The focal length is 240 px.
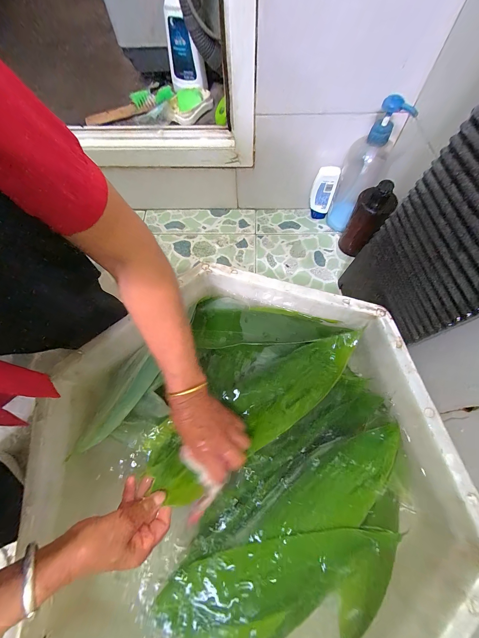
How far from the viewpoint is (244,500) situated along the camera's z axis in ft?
1.065

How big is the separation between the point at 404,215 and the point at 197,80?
2.001 feet

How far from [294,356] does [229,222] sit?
417 millimetres

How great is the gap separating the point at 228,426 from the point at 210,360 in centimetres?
11.4

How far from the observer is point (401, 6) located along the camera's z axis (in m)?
0.223

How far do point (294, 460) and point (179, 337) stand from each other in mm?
241

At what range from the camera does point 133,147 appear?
553mm

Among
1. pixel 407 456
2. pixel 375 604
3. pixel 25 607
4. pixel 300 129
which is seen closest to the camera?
pixel 25 607

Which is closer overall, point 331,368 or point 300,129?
point 331,368

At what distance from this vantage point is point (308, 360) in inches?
16.22

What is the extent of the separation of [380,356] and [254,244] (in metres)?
0.388

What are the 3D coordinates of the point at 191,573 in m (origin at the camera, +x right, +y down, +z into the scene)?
(-0.059, 0.315, 0.302)

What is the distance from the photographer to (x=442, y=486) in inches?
12.46

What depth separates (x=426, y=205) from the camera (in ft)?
1.030

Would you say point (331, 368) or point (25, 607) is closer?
point (25, 607)

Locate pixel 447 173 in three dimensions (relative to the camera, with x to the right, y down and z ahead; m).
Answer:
(0.243, -0.170, 0.286)

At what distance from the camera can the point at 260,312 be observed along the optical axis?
1.512 ft

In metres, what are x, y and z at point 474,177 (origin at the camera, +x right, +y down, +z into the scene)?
(0.249, -0.150, 0.258)

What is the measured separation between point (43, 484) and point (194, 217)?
61.7 cm

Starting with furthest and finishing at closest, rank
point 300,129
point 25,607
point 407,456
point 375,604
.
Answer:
point 300,129
point 407,456
point 375,604
point 25,607

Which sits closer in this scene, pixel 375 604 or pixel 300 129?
pixel 375 604

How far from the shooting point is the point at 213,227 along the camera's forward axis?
2.117 ft

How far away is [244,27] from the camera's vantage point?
372mm
